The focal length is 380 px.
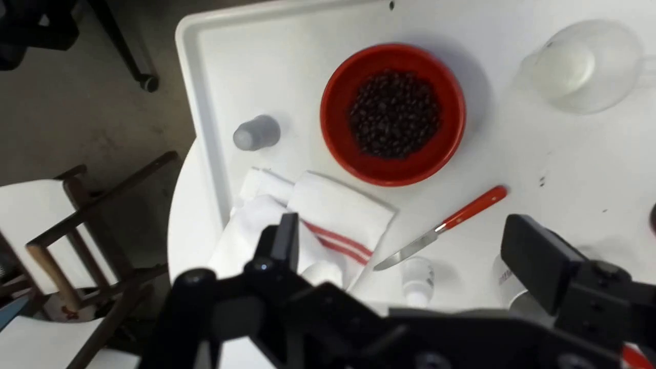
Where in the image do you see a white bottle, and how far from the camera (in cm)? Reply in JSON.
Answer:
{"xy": [417, 279], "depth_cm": 50.2}

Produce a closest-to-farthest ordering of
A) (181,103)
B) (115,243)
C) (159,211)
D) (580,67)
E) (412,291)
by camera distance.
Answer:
(580,67)
(412,291)
(115,243)
(181,103)
(159,211)

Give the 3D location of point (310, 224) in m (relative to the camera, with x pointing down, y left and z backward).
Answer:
(0.057, 0.024, -0.540)

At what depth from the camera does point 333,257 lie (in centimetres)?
54.0

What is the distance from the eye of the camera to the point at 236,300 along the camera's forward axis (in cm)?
10.9

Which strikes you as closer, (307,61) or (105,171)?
(307,61)

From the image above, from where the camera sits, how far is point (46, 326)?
4.083 feet

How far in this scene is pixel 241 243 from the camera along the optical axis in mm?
544

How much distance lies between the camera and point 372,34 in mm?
461

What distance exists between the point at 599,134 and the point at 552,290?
0.382 m

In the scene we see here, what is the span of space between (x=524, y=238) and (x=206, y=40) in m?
0.506

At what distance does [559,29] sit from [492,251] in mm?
274

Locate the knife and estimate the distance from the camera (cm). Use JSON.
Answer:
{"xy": [442, 228], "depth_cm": 50.5}

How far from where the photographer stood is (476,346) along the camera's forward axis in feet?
0.284

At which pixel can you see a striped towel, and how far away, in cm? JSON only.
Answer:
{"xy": [338, 205], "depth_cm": 53.0}

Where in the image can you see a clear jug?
[610,67]

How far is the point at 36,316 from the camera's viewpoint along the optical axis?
1.478 metres

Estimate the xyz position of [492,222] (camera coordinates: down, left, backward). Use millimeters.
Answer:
(49, -213, -486)

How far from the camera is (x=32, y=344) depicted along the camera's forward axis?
3.898ft

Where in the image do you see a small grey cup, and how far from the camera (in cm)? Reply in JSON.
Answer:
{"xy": [256, 132], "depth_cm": 48.2}

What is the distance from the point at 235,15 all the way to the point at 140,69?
44.29 inches

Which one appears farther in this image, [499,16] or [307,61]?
[307,61]
